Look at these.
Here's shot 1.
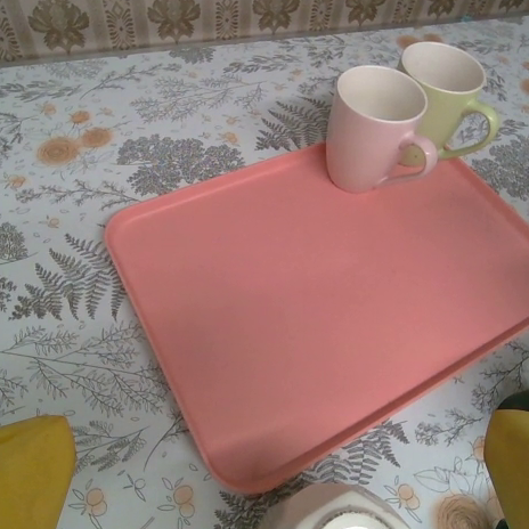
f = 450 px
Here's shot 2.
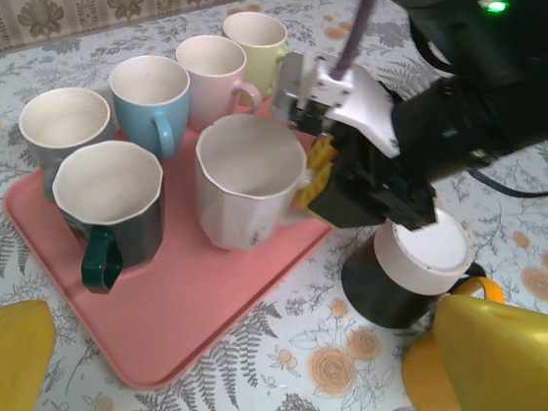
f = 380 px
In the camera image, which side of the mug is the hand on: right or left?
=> right
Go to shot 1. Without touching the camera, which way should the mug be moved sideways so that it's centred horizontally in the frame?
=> left
